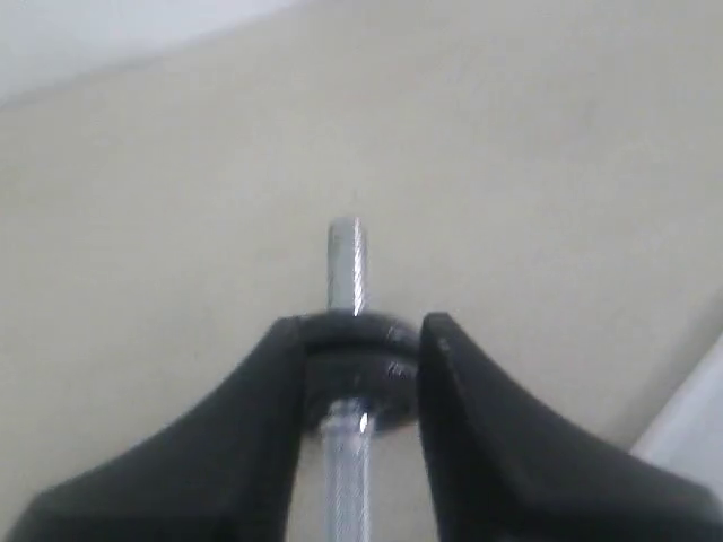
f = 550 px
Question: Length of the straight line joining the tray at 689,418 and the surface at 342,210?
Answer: Approximately 25.2 cm.

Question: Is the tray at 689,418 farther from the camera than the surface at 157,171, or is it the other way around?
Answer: The surface at 157,171.

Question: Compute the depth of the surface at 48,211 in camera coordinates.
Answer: Approximately 41.7 cm.

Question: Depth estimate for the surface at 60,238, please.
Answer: Approximately 40.7 cm.

